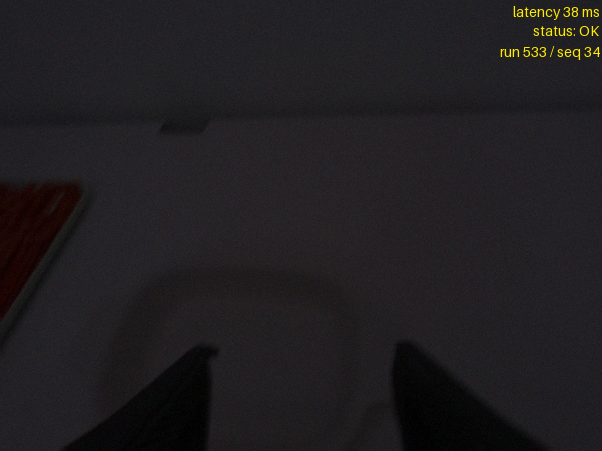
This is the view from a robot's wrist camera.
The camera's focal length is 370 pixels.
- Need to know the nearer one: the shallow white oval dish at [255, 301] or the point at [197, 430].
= point at [197, 430]
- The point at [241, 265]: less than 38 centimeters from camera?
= Yes
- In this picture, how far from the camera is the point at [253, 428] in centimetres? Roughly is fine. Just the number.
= 26
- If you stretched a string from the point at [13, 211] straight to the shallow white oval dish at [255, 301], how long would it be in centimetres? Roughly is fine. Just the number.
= 30
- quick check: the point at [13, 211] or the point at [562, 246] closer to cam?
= point at [562, 246]
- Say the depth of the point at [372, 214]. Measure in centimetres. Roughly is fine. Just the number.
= 38
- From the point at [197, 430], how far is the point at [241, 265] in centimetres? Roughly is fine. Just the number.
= 22
